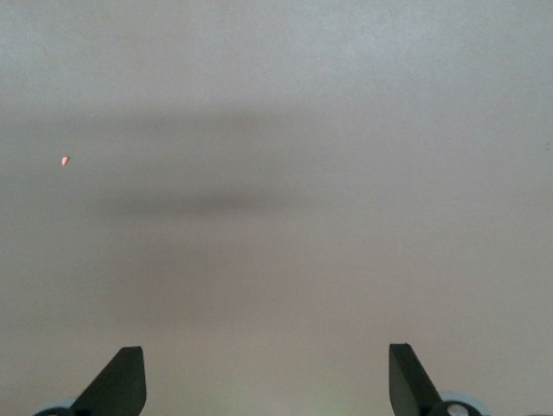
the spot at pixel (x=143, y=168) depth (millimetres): 572
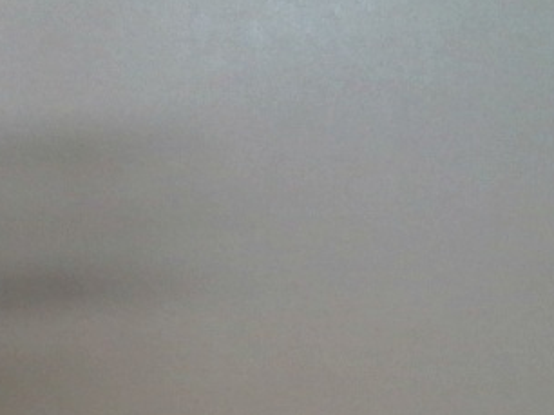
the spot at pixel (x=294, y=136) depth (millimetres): 558
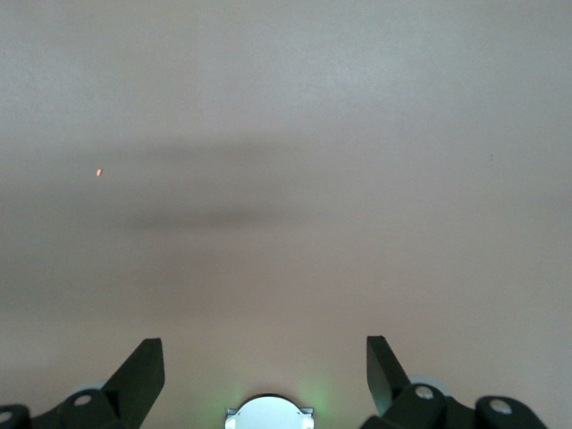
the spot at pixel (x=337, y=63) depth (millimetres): 521
